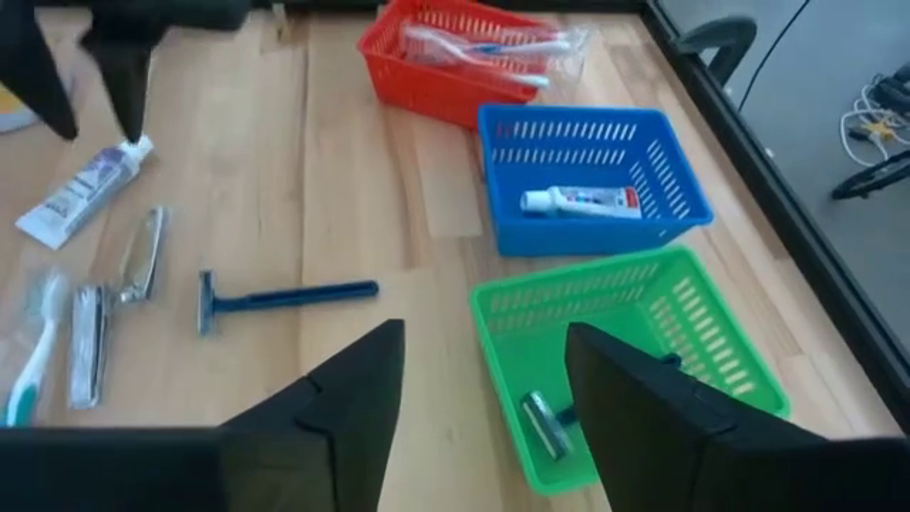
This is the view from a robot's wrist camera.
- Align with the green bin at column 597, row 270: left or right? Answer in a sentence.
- Horizontally, the green bin is offset from the gripper to the right.
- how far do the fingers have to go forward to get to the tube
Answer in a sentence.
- Depth-wise, along the approach, the tube lies in front of the fingers by 9.9 in.
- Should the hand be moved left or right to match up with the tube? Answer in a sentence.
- With the gripper as reference, the tube sits to the right.
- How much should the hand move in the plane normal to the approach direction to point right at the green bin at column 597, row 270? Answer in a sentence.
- Aligning the claw with the green bin at column 597, row 270 in the gripper's frame takes 3.1 in to the right and 2.0 in down.
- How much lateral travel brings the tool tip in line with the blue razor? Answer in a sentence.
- The left/right displacement of the blue razor relative to the tool tip is 4.7 in to the left.
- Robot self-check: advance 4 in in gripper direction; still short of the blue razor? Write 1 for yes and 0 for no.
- 1
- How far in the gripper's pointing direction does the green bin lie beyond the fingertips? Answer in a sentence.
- The approach-axis offset between the TCP and the green bin is 6.6 in.
